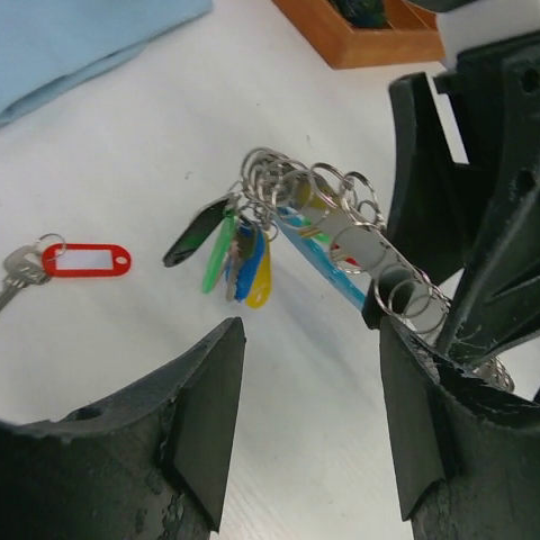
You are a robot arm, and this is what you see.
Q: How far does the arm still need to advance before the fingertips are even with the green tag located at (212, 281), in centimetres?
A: 8.2
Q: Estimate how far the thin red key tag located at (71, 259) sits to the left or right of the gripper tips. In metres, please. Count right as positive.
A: -0.142
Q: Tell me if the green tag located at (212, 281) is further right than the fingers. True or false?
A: false
